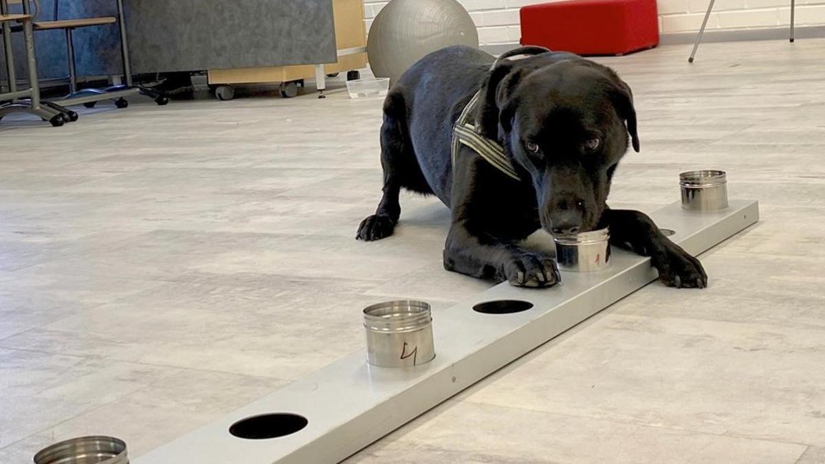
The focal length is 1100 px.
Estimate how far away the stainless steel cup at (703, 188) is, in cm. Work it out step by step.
Endpoints: (679, 189), (727, 189)
Actual size ≈ 10.6 cm
Apparent size = 727 − 679 = 48 px
Distance = focal length × actual size ÷ apparent size = 1100 × 10.6 ÷ 48 = 242.9 cm
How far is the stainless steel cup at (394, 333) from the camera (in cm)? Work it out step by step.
Endpoints: (364, 332), (433, 332)
Actual size ≈ 9.8 cm
Apparent size = 433 − 364 = 69 px
Distance = focal length × actual size ÷ apparent size = 1100 × 9.8 ÷ 69 = 156.2 cm
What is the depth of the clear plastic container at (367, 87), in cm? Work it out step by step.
Endpoints: (346, 89), (388, 86)
Actual size ≈ 26.0 cm
Apparent size = √((388 − 346)² + (89 − 86)²) = 42 px
Distance = focal length × actual size ÷ apparent size = 1100 × 26.0 ÷ 42 = 681.0 cm
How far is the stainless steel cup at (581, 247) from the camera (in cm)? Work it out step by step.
Endpoints: (555, 249), (610, 249)
Actual size ≈ 10.1 cm
Apparent size = 610 − 555 = 55 px
Distance = focal length × actual size ÷ apparent size = 1100 × 10.1 ÷ 55 = 202.0 cm
